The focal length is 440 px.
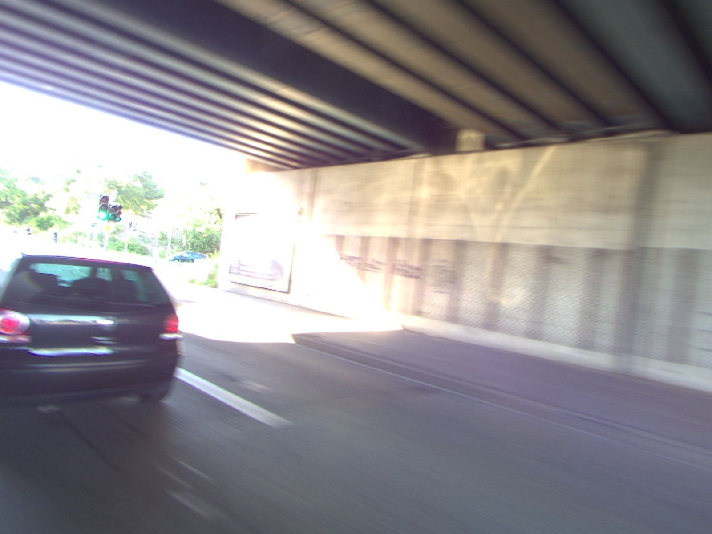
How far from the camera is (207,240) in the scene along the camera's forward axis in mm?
62142

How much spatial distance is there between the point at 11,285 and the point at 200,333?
5.85 m

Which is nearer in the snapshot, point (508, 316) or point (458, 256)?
point (508, 316)

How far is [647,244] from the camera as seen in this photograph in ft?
27.2

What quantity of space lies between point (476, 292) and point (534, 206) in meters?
2.33

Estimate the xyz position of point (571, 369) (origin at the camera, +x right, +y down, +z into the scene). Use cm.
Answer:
(427, 194, 852)

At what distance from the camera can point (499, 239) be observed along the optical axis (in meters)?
10.3

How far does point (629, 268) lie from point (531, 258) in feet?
6.39

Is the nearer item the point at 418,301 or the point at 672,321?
the point at 672,321

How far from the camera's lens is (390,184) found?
41.6 ft

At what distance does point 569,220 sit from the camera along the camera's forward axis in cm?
926

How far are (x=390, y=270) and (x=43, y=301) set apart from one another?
9675mm

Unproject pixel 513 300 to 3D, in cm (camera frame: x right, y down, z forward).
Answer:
(361, 73, 993)

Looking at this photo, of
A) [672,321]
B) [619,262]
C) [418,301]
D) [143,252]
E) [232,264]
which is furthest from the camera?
[143,252]

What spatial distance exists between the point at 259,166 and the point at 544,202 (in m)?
12.2

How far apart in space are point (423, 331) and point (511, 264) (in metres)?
2.88

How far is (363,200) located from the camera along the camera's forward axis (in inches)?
525

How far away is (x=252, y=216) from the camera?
17.0 metres

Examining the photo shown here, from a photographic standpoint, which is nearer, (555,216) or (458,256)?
(555,216)

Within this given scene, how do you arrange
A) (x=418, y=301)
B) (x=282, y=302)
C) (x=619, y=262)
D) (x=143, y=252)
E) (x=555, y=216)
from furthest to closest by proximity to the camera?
(x=143, y=252) → (x=282, y=302) → (x=418, y=301) → (x=555, y=216) → (x=619, y=262)

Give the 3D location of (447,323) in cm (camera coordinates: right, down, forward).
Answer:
(231, 138, 1103)

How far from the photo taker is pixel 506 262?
1011 cm

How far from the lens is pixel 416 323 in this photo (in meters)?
11.7
